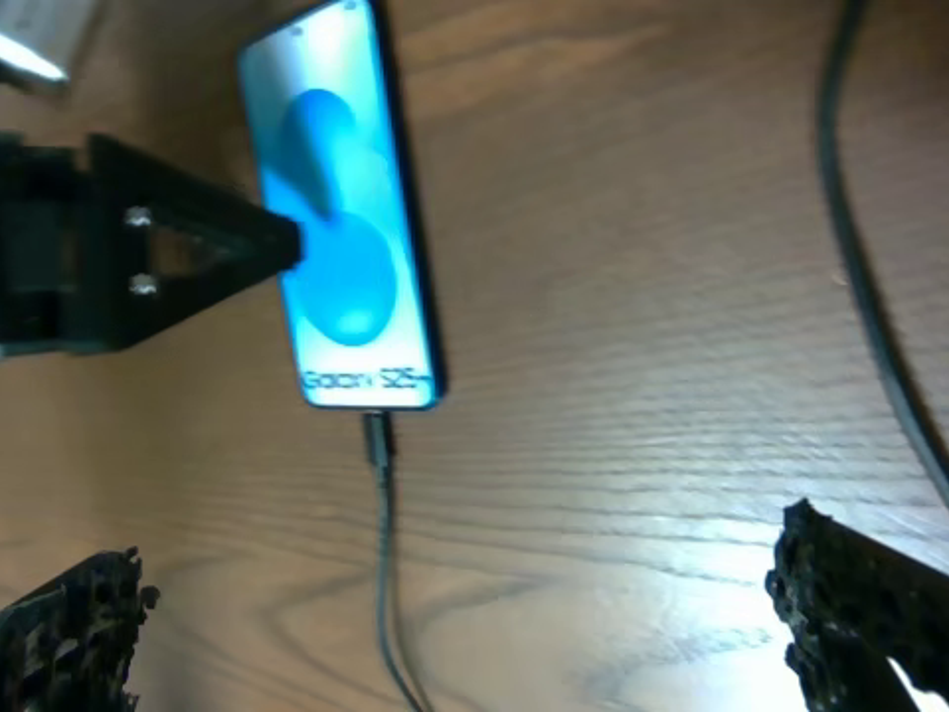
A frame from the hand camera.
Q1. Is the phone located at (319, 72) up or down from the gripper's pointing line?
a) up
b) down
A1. a) up

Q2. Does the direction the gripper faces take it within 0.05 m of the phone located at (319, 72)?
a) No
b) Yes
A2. a) No

